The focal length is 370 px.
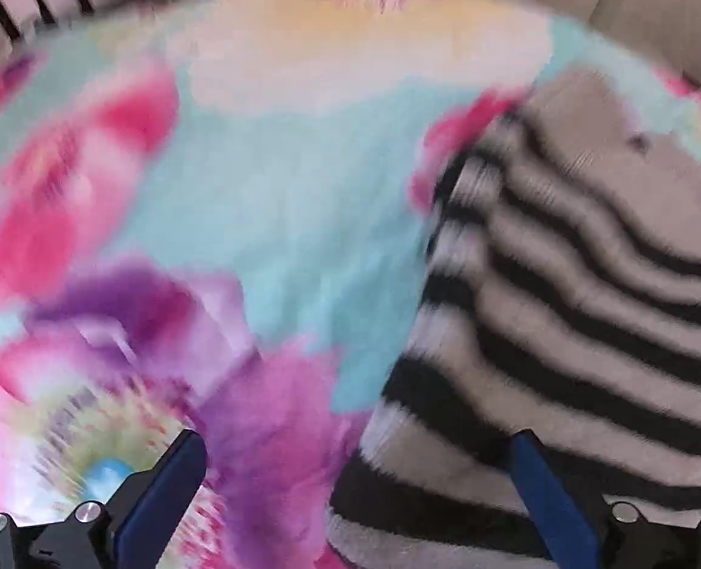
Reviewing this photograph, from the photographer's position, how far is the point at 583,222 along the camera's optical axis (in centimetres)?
14.5

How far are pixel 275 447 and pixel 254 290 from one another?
6.2cm

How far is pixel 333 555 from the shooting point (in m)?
0.106

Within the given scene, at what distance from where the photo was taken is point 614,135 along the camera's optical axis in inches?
6.54

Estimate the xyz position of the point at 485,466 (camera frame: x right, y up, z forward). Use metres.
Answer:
(0.046, -0.060, 0.108)

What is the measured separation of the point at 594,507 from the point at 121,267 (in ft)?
0.645

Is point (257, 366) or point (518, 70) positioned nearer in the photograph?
point (257, 366)

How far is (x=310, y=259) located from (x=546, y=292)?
0.096 m

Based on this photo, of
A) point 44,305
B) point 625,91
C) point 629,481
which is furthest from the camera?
point 625,91

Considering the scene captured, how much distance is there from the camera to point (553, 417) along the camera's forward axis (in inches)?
4.60

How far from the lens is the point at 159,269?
150mm

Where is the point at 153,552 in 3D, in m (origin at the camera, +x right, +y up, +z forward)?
(-0.048, -0.062, 0.062)

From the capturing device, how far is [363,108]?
179mm

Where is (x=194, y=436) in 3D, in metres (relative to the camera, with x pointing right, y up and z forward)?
(-0.047, -0.044, 0.097)

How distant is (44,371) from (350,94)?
0.691ft

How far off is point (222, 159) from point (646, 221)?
22.0cm

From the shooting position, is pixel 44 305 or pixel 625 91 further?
pixel 625 91

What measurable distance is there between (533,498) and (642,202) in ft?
0.547

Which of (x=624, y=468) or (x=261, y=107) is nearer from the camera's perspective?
(x=624, y=468)

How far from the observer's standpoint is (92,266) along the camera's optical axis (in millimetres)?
153

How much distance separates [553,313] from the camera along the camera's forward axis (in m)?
0.131

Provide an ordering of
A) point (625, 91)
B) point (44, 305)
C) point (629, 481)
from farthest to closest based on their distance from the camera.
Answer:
1. point (625, 91)
2. point (44, 305)
3. point (629, 481)

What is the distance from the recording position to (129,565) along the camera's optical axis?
0.167 feet
